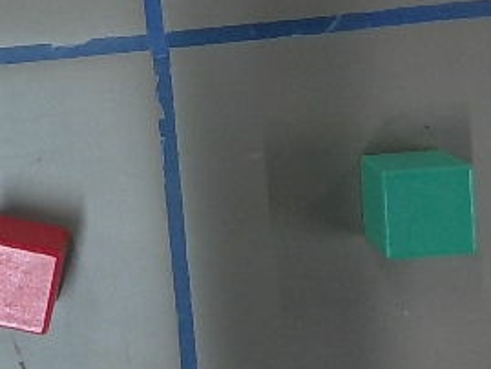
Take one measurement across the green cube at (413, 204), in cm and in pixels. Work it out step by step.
Physical span ≈ 5.9 cm
Edges: (364, 207), (474, 201)
Apparent span = √((474 − 364)² + (207 − 201)²) = 110 px
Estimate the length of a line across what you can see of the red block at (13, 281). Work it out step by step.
Physical span ≈ 6.1 cm
Edges: (5, 325), (26, 221)
Apparent span = √((26 − 5)² + (325 − 221)²) = 106 px
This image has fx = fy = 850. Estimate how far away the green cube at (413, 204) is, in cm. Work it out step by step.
Depth = focal length × physical span ÷ apparent span = 850 × 5.9 ÷ 110 = 45.6 cm
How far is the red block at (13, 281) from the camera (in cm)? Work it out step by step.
Depth = focal length × physical span ÷ apparent span = 850 × 6.1 ÷ 106 = 48.9 cm
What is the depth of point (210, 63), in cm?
49.9
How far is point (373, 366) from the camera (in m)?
0.52
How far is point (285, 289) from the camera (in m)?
0.51
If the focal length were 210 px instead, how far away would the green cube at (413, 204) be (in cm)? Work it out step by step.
Depth = focal length × physical span ÷ apparent span = 210 × 5.9 ÷ 110 = 11.3 cm
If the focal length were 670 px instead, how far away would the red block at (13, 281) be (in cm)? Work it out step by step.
Depth = focal length × physical span ÷ apparent span = 670 × 6.1 ÷ 106 = 38.6 cm
